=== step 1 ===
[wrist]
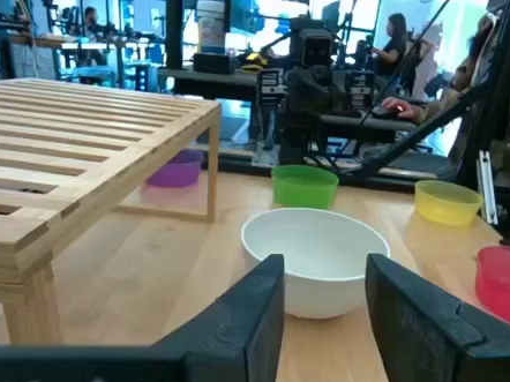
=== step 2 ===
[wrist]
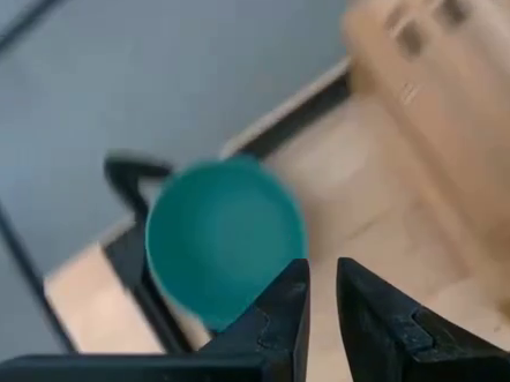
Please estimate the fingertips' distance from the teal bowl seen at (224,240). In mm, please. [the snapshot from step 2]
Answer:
288 millimetres
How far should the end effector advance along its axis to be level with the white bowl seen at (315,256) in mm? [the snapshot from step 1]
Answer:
279 millimetres
